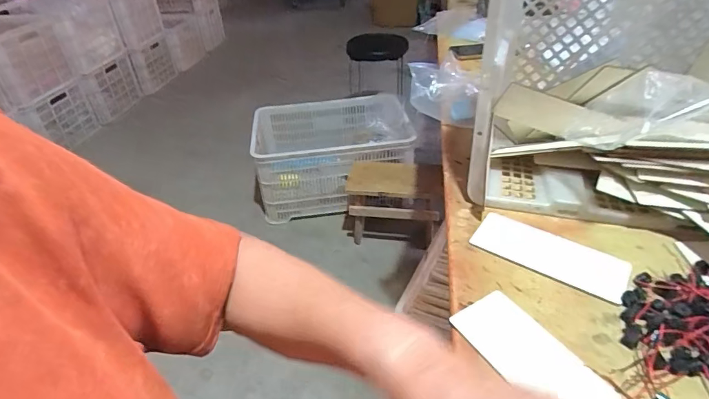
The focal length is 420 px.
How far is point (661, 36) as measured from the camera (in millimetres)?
509

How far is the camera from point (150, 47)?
243.4cm

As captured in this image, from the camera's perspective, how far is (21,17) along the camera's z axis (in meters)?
2.000

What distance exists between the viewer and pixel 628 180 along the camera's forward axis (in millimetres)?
482

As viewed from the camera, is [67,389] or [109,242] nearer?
[67,389]

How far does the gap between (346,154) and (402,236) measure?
1.187ft

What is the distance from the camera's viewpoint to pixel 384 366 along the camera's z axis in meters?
0.237

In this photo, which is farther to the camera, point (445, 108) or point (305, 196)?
point (305, 196)

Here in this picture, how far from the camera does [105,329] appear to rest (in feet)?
0.794

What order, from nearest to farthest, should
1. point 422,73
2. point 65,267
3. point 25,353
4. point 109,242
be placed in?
point 25,353
point 65,267
point 109,242
point 422,73

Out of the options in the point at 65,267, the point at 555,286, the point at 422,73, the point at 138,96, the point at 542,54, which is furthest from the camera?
the point at 138,96

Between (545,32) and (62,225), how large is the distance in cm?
57.1

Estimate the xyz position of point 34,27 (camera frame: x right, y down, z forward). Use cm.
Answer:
(-158.9, -85.9, 198.1)

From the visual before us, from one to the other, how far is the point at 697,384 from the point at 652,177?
223mm

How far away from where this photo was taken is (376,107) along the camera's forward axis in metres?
1.695

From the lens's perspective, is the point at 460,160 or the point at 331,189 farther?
the point at 331,189

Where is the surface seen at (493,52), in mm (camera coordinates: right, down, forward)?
(145, -154, 429)

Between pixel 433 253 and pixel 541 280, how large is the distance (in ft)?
2.509

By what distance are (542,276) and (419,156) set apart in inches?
62.26

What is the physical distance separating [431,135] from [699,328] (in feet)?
5.818

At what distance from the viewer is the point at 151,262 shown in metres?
0.272

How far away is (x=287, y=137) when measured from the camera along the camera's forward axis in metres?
1.805

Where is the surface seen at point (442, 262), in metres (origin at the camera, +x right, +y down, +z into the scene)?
(0.255, 0.178, 1.220)
